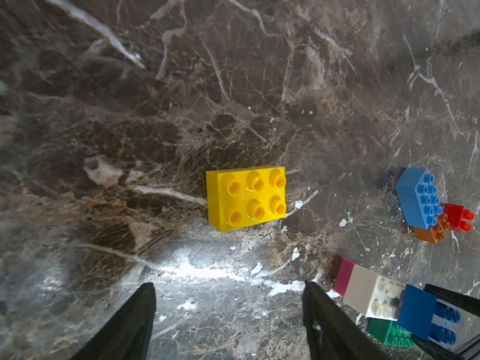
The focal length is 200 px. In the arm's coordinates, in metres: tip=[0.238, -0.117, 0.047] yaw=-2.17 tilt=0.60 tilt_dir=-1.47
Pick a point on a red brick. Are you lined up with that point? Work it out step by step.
Red brick: at (459, 218)
Spot straight below the gripper: (199, 258)
Offset right in the image ≈ 0.378 m
Offset up in the image ≈ -0.022 m (as if seen from straight overhead; perspective puts the point's pixel above the landing spot)
Image right, in the arm's axes = (cos(yaw), sin(yaw)) = (cos(-2.17), sin(-2.17)) = (-0.564, -0.826)
Image up, in the arm's axes = (-sin(yaw), cos(yaw)) = (0.826, -0.564)
Move = offset right · image right + offset up · image up = 0.378 · (-0.564, -0.826) + (-0.022) · (0.826, -0.564) = (-0.231, -0.300) m
Goal = tip + move = (0.238, -0.117) + (-0.231, -0.300) = (0.007, -0.417) m
Distance to move = √((-0.231)² + (-0.300)²) = 0.379 m
Lined up (within 0.02 m)? 0.379 ≥ 0.02, so no
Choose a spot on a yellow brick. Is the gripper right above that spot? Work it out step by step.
Yellow brick: at (247, 198)
Spot straight below the gripper: (199, 258)
Offset right in the image ≈ 0.023 m
Offset up in the image ≈ 0.037 m
Image right, in the arm's axes = (cos(yaw), sin(yaw)) = (cos(-2.17), sin(-2.17)) = (-0.564, -0.826)
Image up, in the arm's axes = (-sin(yaw), cos(yaw)) = (0.826, -0.564)
Move = offset right · image right + offset up · image up = 0.023 · (-0.564, -0.826) + 0.037 · (0.826, -0.564) = (0.018, -0.040) m
Goal = tip + move = (0.238, -0.117) + (0.018, -0.040) = (0.256, -0.157) m
Distance to move = √(0.018² + (-0.040)²) = 0.044 m
Lined up (within 0.02 m)? 0.044 ≥ 0.02, so no
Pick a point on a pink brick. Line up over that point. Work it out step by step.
Pink brick: at (343, 277)
Spot straight below the gripper: (199, 258)
Offset right in the image ≈ 0.136 m
Offset up in the image ≈ -0.044 m
Image right, in the arm's axes = (cos(yaw), sin(yaw)) = (cos(-2.17), sin(-2.17)) = (-0.564, -0.826)
Image up, in the arm's axes = (-sin(yaw), cos(yaw)) = (0.826, -0.564)
Move = offset right · image right + offset up · image up = 0.136 · (-0.564, -0.826) + (-0.044) · (0.826, -0.564) = (-0.113, -0.088) m
Goal = tip + move = (0.238, -0.117) + (-0.113, -0.088) = (0.125, -0.205) m
Distance to move = √((-0.113)² + (-0.088)²) = 0.143 m
Already lined up (within 0.02 m)? 0.143 ≥ 0.02, so no
